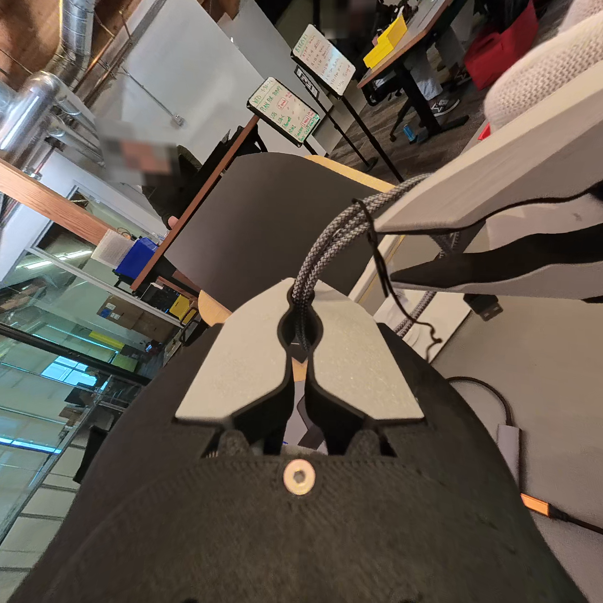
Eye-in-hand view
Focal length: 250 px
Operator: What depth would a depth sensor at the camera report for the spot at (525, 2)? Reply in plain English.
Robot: The camera is 5.6 feet from the spot at (525, 2).
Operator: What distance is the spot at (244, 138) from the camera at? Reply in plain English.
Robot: Its depth is about 4.5 feet.
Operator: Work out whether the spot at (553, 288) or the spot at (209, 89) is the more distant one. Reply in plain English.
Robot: The spot at (209, 89) is the farther one.
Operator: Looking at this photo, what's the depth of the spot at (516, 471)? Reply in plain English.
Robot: 0.9 feet.
